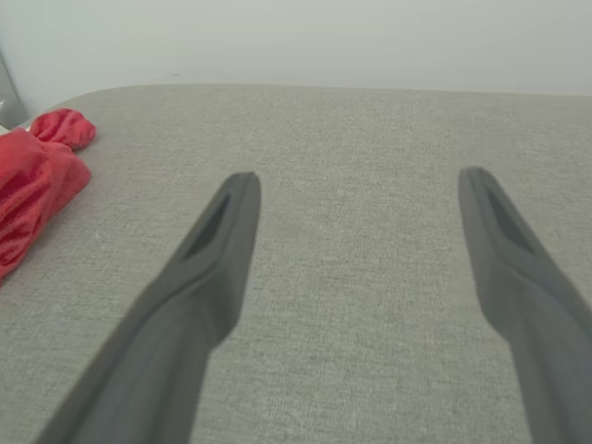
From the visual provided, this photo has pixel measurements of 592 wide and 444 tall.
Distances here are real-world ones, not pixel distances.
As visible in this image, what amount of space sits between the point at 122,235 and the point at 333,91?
255 millimetres

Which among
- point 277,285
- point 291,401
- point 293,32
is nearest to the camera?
point 291,401

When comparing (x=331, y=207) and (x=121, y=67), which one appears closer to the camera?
(x=331, y=207)

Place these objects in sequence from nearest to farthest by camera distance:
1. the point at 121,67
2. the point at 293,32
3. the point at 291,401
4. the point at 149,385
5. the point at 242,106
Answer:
the point at 149,385, the point at 291,401, the point at 242,106, the point at 293,32, the point at 121,67

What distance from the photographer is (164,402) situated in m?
0.071

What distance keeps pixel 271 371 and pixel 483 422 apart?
0.304 ft

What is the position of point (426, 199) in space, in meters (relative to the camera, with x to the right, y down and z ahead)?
(0.081, -0.014, 0.311)

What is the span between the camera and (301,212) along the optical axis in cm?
31.7

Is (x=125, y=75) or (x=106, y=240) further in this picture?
(x=125, y=75)

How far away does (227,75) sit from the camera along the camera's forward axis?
727mm

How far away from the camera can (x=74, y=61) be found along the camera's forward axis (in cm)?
78.5

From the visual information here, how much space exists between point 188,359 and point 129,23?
0.739 meters

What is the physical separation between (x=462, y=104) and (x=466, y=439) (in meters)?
0.309

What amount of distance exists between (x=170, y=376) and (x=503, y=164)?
30.9 centimetres

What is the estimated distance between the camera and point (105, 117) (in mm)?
482

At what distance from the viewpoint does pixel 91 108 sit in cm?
50.8

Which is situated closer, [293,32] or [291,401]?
[291,401]

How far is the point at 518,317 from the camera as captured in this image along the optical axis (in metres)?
0.071

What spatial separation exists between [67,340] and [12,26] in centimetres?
68.8

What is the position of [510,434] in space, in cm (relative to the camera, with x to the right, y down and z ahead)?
(8.4, 8.4, 19.8)

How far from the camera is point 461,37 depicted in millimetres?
595

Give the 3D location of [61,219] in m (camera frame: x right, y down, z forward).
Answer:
(-0.147, -0.003, 0.347)

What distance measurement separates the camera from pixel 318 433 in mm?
213
